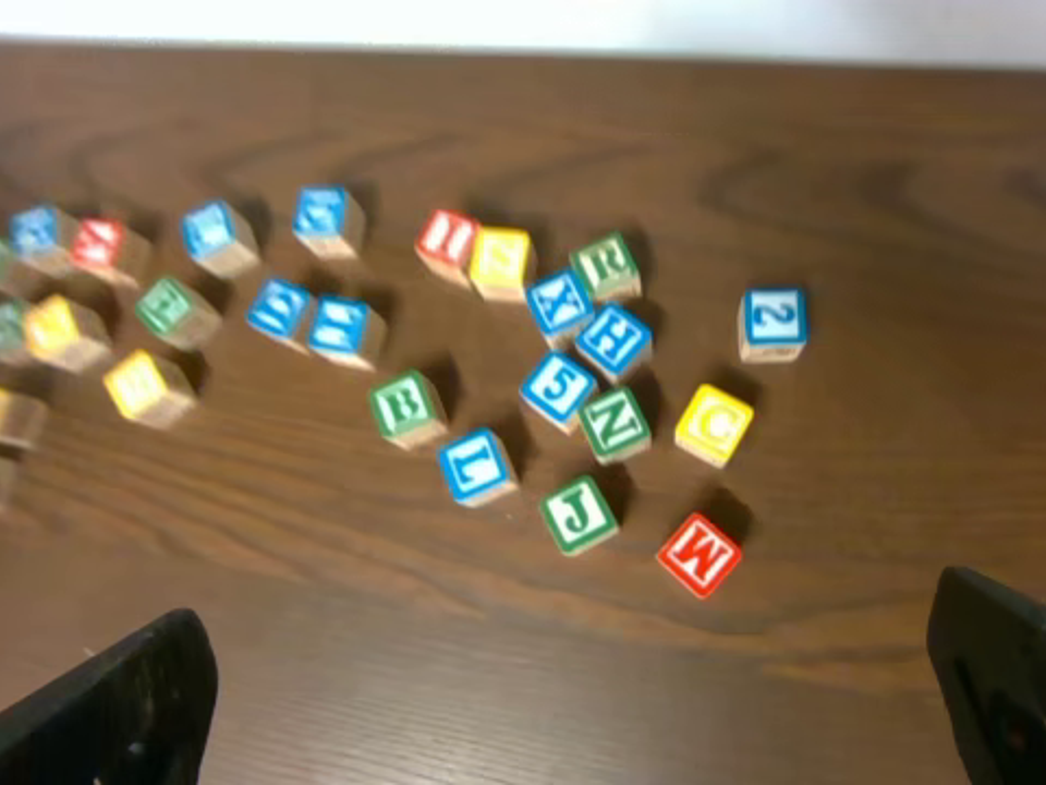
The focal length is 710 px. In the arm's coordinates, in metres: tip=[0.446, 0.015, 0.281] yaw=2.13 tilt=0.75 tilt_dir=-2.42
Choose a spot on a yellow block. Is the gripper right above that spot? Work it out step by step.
Yellow block: pixel (134, 382)
Spot straight below the gripper: (629, 622)
Error right in the image ≈ -0.284 m
Error up in the image ≈ 0.131 m
Image right, in the arm's axes = (cos(yaw), sin(yaw)) = (cos(2.13), sin(2.13)) = (-0.531, 0.848)
Image up, in the arm's axes = (-sin(yaw), cos(yaw)) = (-0.848, -0.531)
Move = error right × image right + error up × image up = -0.284 × (-0.531, 0.848) + 0.131 × (-0.848, -0.531) = (0.040, -0.310) m
Goal = tip + move = (0.446, 0.015) + (0.040, -0.310) = (0.486, -0.295) m
Distance to move = √(0.040² + (-0.310)²) = 0.313 m
Lined up (within 0.02 m)? 0.313 ≥ 0.02, so no
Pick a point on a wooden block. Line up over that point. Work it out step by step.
Wooden block: pixel (715, 421)
Spot straight below the gripper: (629, 622)
Error right in the image ≈ 0.047 m
Error up in the image ≈ 0.096 m
Image right, in the arm's axes = (cos(yaw), sin(yaw)) = (cos(2.13), sin(2.13)) = (-0.531, 0.848)
Image up, in the arm's axes = (-sin(yaw), cos(yaw)) = (-0.848, -0.531)
Move = error right × image right + error up × image up = 0.047 × (-0.531, 0.848) + 0.096 × (-0.848, -0.531) = (-0.106, -0.011) m
Goal = tip + move = (0.446, 0.015) + (-0.106, -0.011) = (0.340, 0.004) m
Distance to move = √((-0.106)² + (-0.011)²) = 0.107 m
Already lined up (within 0.02 m)? 0.107 ≥ 0.02, so no
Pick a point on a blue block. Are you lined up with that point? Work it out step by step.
Blue block: pixel (280, 306)
Spot straight below the gripper: (629, 622)
Error right in the image ≈ -0.195 m
Error up in the image ≈ 0.173 m
Image right, in the arm's axes = (cos(yaw), sin(yaw)) = (cos(2.13), sin(2.13)) = (-0.531, 0.848)
Image up, in the arm's axes = (-sin(yaw), cos(yaw)) = (-0.848, -0.531)
Move = error right × image right + error up × image up = -0.195 × (-0.531, 0.848) + 0.173 × (-0.848, -0.531) = (-0.043, -0.257) m
Goal = tip + move = (0.446, 0.015) + (-0.043, -0.257) = (0.403, -0.242) m
Distance to move = √((-0.043)² + (-0.257)²) = 0.261 m
Lined up (within 0.02 m)? 0.261 ≥ 0.02, so no
